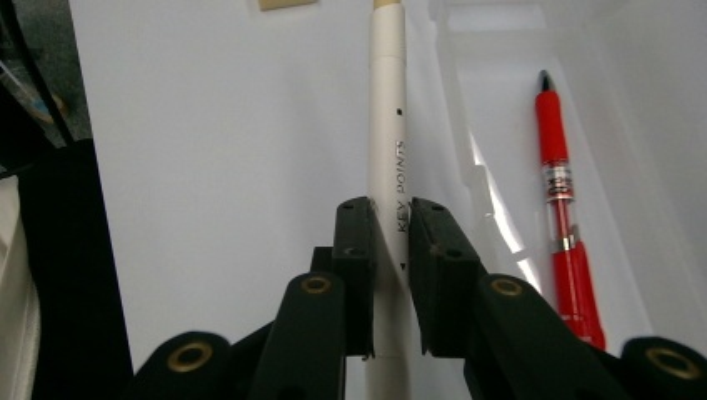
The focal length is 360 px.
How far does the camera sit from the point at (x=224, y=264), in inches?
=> It's about 6.2 in away.
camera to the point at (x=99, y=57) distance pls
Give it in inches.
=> Close to 7.7 in.
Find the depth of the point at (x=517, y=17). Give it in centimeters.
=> It's about 21.0 cm away.
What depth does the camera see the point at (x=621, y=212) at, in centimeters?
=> About 16.9 cm from the camera.
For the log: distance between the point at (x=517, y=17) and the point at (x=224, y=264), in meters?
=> Looks like 0.210 m.
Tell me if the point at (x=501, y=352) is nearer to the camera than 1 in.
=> No.
